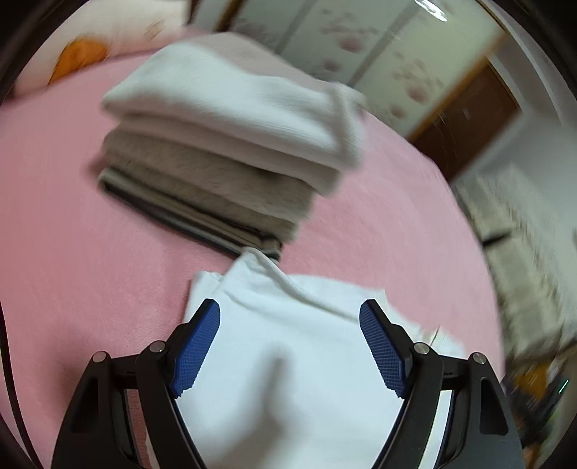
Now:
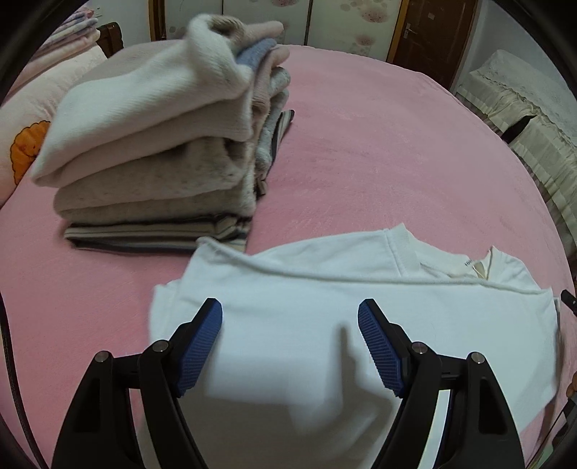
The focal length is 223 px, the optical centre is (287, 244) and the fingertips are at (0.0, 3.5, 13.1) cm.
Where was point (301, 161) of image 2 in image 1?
[326, 213]
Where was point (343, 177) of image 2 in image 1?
[352, 239]
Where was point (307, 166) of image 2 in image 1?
[329, 219]
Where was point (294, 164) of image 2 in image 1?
[320, 214]
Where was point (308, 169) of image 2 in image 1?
[330, 222]
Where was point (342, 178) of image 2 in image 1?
[352, 239]
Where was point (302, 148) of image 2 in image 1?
[329, 203]
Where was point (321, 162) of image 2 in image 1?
[340, 220]
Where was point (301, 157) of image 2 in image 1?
[327, 210]
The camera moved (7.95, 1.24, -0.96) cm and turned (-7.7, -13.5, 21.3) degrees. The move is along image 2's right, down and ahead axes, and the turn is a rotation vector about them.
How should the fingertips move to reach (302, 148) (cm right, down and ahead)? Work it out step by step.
Same point in image 1: (329, 203)
Lens distortion: small
With the camera's turn undone = (329, 203) rotated by (7.7, 13.5, -21.3) degrees = (362, 143)
Disparity in x = 362 - 302 = 60 px
Pixels from centre = 362 - 287 = 75 px
Depth = (focal length · move right - pixels from centre · move ahead) / disparity = (223 · 7.95 - 75 · (-0.96)) / 60 = (1772.85 - (-72)) / 60 = 1844.85 / 60 = 30.7 cm
Right of the camera ≈ 2.2 cm
Down from the camera ≈ -14.2 cm
Offset = (right, down, depth) - fingertips = (2.2, -14.2, 30.7) - (0.0, 3.5, 13.1) = (2.2, -17.7, 17.6) cm
Is that point where the fingertips would close? no
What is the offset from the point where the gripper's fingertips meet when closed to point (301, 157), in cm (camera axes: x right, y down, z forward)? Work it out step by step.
Same point in image 1: (327, 210)
Lens distortion: small
With the camera's turn undone = (327, 210) rotated by (7.7, 13.5, -21.3) degrees = (363, 152)
Disparity in x = 363 - 301 = 62 px
Pixels from centre = 363 - 287 = 76 px
Depth = (focal length · move right - pixels from centre · move ahead) / disparity = (223 · 7.95 - 76 · (-0.96)) / 62 = (1772.85 - (-72.96)) / 62 = 1845.81 / 62 = 29.8 cm
Right of the camera ≈ 2.0 cm
Down from the camera ≈ -12.3 cm
Offset = (right, down, depth) - fingertips = (2.0, -12.3, 29.8) - (0.0, 3.5, 13.1) = (2.0, -15.8, 16.7) cm
Is that point where the fingertips would close? no
